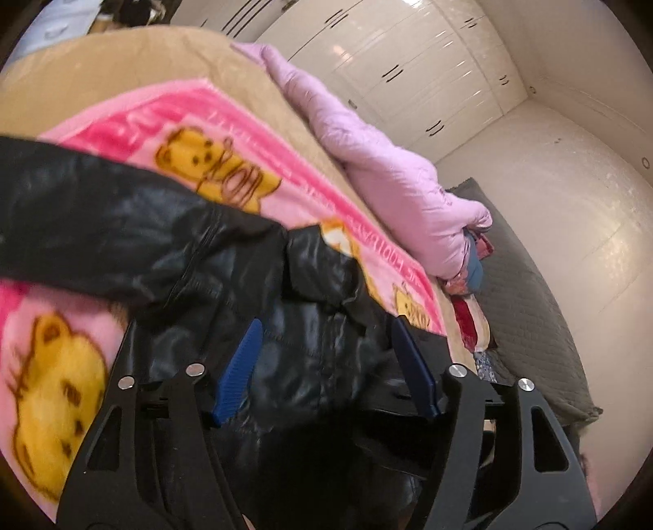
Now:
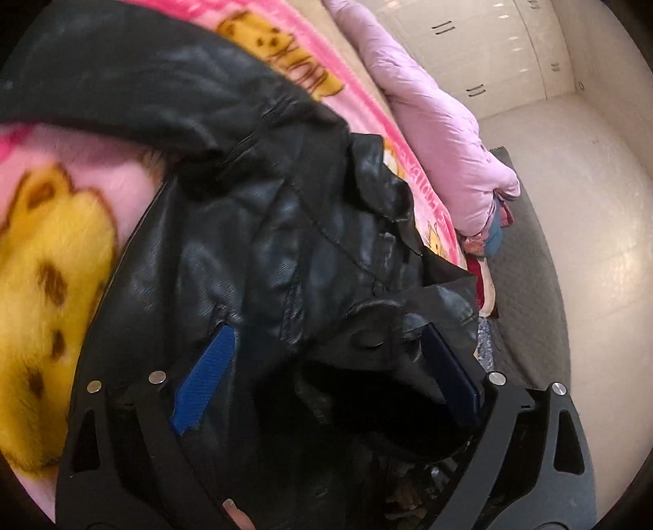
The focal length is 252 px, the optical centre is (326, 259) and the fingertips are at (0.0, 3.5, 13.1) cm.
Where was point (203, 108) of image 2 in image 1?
[144, 264]
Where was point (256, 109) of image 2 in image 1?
[186, 250]
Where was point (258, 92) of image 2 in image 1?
[188, 230]
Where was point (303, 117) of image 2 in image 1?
[232, 238]
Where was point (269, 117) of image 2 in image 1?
[197, 254]
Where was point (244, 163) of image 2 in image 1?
[182, 298]
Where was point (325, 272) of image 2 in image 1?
[269, 366]
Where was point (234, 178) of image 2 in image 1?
[177, 311]
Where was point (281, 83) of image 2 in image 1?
[208, 213]
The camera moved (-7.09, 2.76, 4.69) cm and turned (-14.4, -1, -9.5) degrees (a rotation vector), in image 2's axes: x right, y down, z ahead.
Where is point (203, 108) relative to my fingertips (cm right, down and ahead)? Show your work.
Match in image 1: (144, 264)
Lens distortion: too large to triangulate
Estimated depth ≈ 12.1 cm
Right of the camera ≈ -7.6 cm
Down from the camera ≈ -9.3 cm
Offset = (right, down, depth) − fingertips = (-7.6, -9.3, 12.1) − (0.0, 3.5, 13.1) = (-7.6, -12.8, -1.0) cm
Between the fingers? no
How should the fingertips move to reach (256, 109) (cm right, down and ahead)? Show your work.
Match in image 1: (186, 250)
Lens distortion: too large to triangulate
Estimated depth ≈ 16.1 cm
Right of the camera ≈ -5.3 cm
Down from the camera ≈ -11.4 cm
Offset = (right, down, depth) − fingertips = (-5.3, -11.4, 16.1) − (0.0, 3.5, 13.1) = (-5.3, -14.9, 3.0) cm
Between the fingers? no
